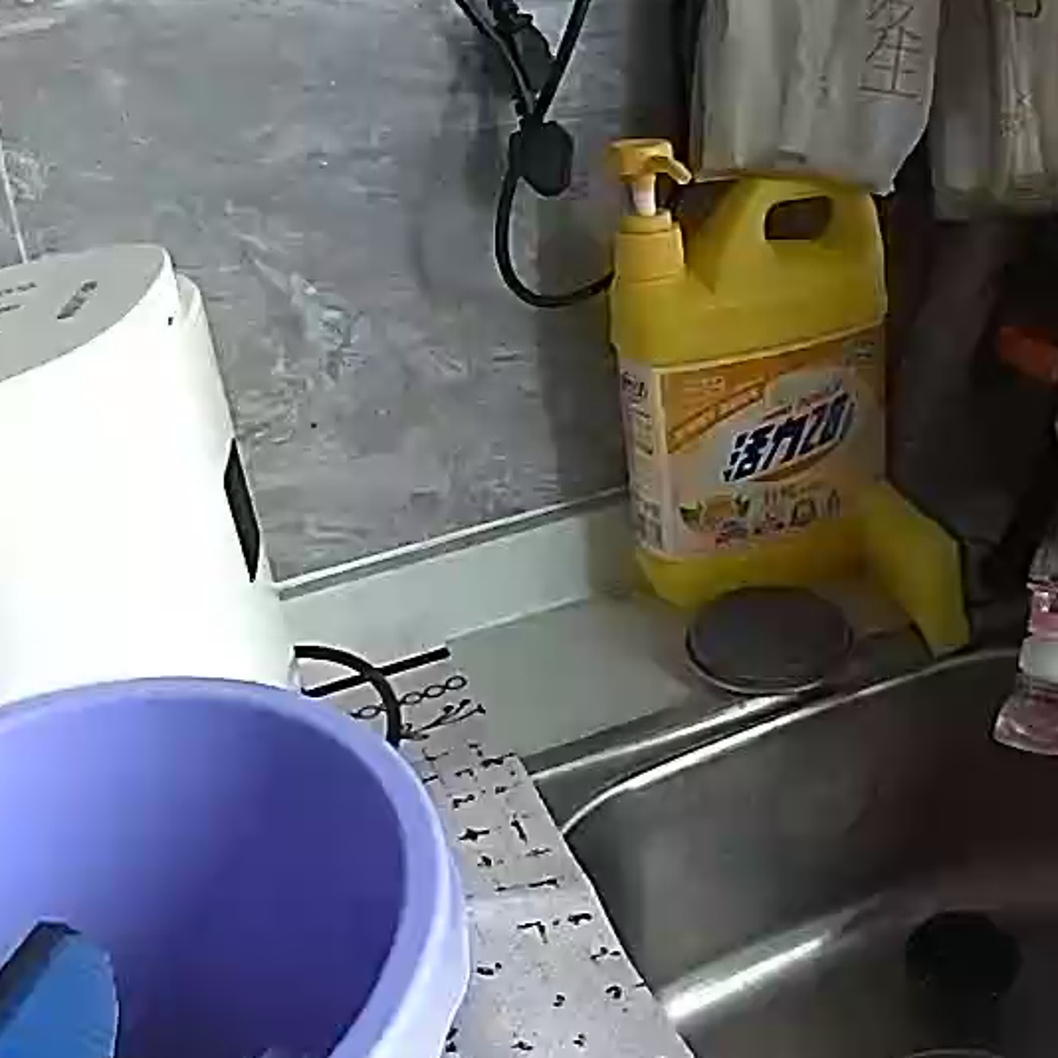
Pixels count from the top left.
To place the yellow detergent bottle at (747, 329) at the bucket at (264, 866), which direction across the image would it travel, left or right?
Left.
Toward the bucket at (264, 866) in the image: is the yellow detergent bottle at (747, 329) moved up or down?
Down.
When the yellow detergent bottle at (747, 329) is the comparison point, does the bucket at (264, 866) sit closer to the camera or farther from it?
Closer.
